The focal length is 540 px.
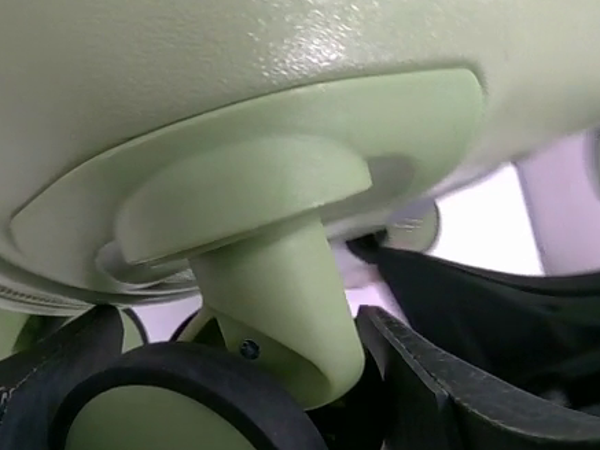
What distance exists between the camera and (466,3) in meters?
0.093

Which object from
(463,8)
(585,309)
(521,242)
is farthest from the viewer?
(521,242)

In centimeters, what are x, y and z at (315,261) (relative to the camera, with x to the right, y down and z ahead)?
(0.3, 0.7, 10.1)

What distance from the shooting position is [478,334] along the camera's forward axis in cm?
24.1

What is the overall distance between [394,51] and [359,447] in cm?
8.1

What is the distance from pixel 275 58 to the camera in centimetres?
8.1

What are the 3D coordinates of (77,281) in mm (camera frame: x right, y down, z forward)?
(-50, 13, 117)

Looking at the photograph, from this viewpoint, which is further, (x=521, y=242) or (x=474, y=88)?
(x=521, y=242)

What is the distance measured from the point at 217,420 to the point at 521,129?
95mm

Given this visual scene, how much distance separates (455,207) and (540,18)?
442mm

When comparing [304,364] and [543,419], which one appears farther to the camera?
[304,364]

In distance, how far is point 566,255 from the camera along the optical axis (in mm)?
693

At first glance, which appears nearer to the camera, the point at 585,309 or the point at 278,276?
the point at 278,276

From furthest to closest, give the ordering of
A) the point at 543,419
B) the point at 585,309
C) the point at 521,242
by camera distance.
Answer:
the point at 521,242 → the point at 585,309 → the point at 543,419

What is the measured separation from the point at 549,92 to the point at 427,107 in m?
0.039

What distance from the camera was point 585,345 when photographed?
227 mm

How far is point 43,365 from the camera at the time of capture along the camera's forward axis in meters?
0.095

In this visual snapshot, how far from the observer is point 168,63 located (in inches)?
3.01

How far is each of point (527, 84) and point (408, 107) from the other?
0.034 meters

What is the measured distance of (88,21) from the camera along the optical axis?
2.83 inches

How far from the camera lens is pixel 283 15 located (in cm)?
7.9

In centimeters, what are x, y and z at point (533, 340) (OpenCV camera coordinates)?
(9.9, 5.0, 23.3)

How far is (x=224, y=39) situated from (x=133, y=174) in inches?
1.06
